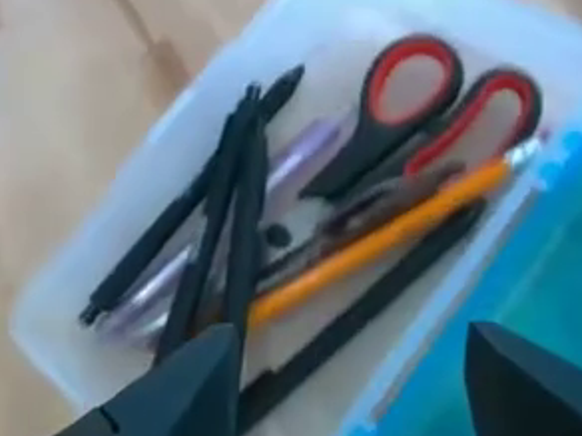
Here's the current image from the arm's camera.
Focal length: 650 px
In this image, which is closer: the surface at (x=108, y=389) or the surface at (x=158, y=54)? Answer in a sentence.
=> In the depth comparison of the surface at (x=108, y=389) and the surface at (x=158, y=54), the closer one is the surface at (x=108, y=389).
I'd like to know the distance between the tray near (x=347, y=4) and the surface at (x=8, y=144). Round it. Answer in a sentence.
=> The straight-line distance between the tray near (x=347, y=4) and the surface at (x=8, y=144) is 17 centimeters.
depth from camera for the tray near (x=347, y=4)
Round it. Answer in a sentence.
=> The distance between the lens and the tray near (x=347, y=4) is 29 centimeters.
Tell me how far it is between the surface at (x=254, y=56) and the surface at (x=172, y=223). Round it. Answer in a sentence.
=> The actual distance between the surface at (x=254, y=56) and the surface at (x=172, y=223) is close to 8 centimeters.
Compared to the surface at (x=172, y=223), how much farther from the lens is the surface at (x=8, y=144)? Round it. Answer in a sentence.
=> Subtracting the depth of the surface at (x=172, y=223) from that of the surface at (x=8, y=144) gives 4 centimeters.
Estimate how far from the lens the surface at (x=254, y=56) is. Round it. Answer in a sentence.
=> In camera coordinates, the surface at (x=254, y=56) has a depth of 27 centimeters.
